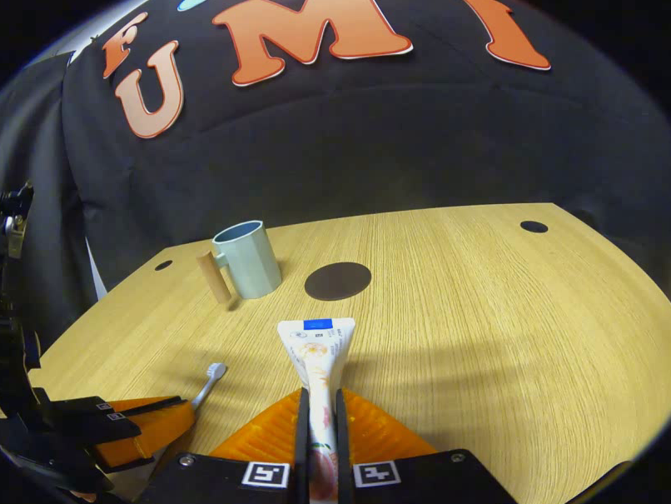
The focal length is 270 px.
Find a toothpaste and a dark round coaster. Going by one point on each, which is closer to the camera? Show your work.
Toothpaste: pixel (317, 339), depth ≈ 15.6 cm
Dark round coaster: pixel (339, 279), depth ≈ 35.4 cm
Depths: 15.6 < 35.4
Closer to the camera: toothpaste
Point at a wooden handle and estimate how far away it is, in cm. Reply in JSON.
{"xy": [206, 260], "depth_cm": 30.4}
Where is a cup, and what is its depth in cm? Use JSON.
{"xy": [243, 254], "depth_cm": 32.6}
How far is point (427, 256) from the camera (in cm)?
35.2
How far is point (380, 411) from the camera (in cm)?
11.3
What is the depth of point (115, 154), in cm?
54.3
